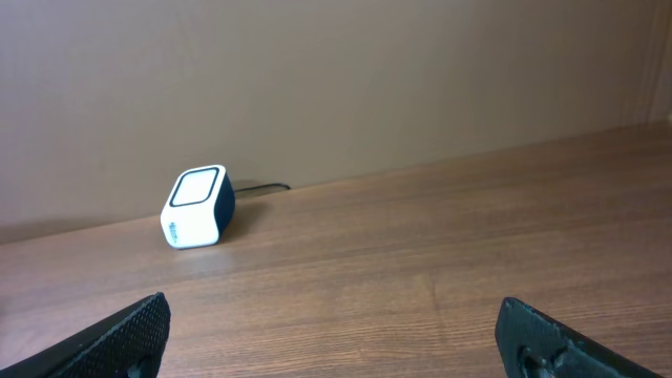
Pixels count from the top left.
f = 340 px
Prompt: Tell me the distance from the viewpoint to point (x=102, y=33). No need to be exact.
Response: 0.54m.

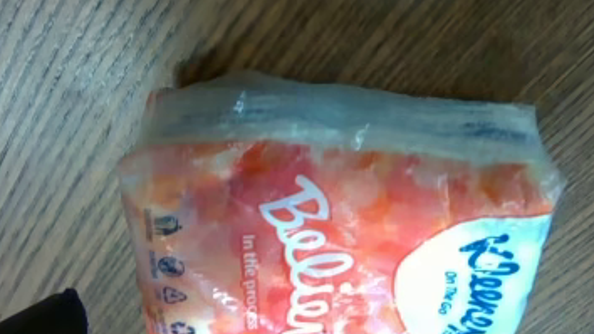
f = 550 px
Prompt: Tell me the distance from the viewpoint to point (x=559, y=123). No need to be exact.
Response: 0.11m.

